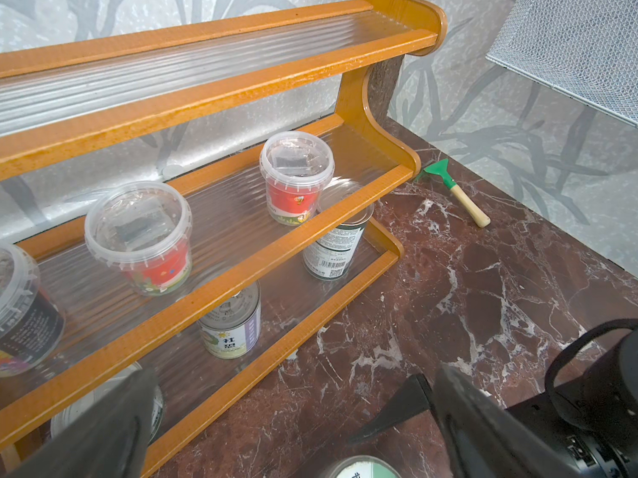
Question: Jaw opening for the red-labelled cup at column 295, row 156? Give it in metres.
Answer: 0.062 m.

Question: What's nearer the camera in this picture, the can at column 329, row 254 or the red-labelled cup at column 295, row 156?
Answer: The red-labelled cup.

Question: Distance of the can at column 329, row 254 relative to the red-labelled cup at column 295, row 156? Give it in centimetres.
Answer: 14.7 cm.

